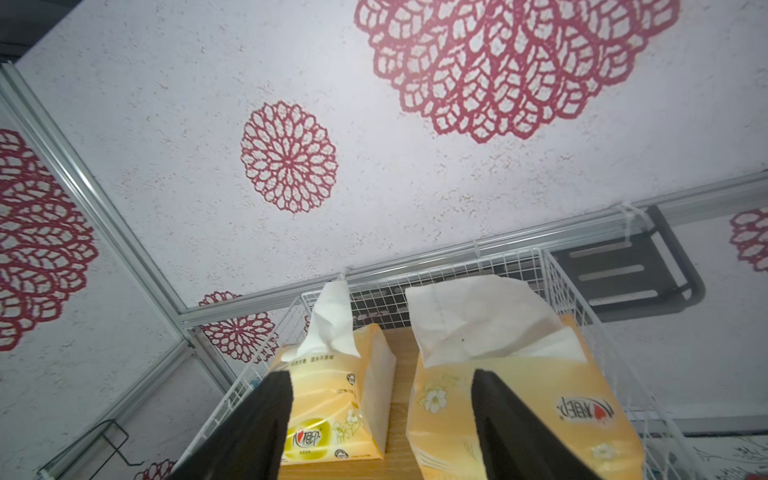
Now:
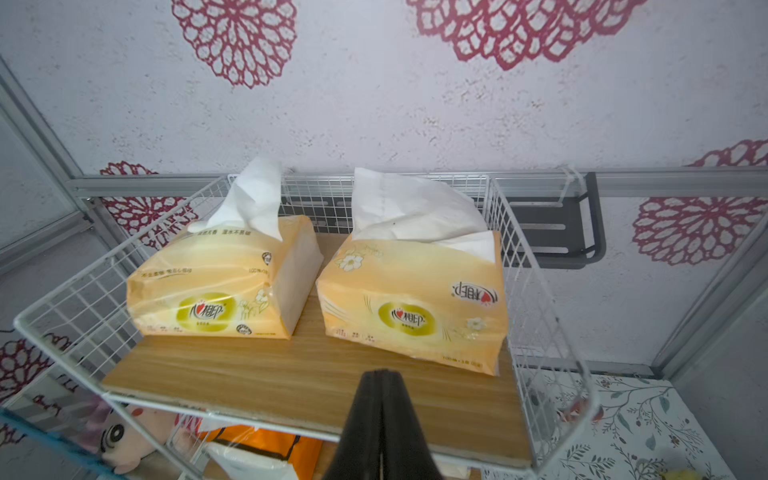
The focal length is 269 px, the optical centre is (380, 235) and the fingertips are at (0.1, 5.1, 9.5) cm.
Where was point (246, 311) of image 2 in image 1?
[340, 434]
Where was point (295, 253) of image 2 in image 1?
[372, 364]
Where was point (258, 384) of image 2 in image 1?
out of view
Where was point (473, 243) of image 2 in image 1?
[556, 345]
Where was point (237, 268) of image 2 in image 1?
[326, 392]
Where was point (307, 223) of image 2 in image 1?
[376, 329]
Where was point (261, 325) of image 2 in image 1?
[356, 448]
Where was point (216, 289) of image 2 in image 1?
[311, 415]
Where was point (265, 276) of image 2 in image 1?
[351, 395]
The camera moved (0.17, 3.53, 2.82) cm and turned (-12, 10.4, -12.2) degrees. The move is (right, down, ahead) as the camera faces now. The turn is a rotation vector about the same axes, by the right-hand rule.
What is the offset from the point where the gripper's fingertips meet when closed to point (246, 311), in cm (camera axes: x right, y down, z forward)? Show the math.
Same point in image 1: (340, 434)
Lens distortion: small, but non-square pixels can throw off triangulation
Estimated depth ≈ 20.2 cm
Right of the camera ≈ -10.1 cm
Down from the camera ≈ 5.3 cm
From the fingertips = (right, down, depth) - fingertips = (-10.1, 5.3, 20.2) - (0.1, 5.1, 9.5) = (-10.2, 0.2, 10.7) cm
Between the fingers? no
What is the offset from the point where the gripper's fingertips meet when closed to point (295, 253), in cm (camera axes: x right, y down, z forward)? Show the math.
Same point in image 1: (372, 364)
Lens distortion: small, but non-square pixels can throw off triangulation
Estimated depth ≈ 22.8 cm
Right of the camera = (x - centre x) × depth / focal length = (295 - 380) × 22.8 / 269 = -7.2 cm
Down from the camera = (y - centre y) × depth / focal length = (253 - 235) × 22.8 / 269 = 1.5 cm
From the fingertips = (right, down, depth) - fingertips = (-7.2, 1.5, 22.8) - (0.1, 5.1, 9.5) = (-7.3, -3.6, 13.3) cm
Between the fingers? no
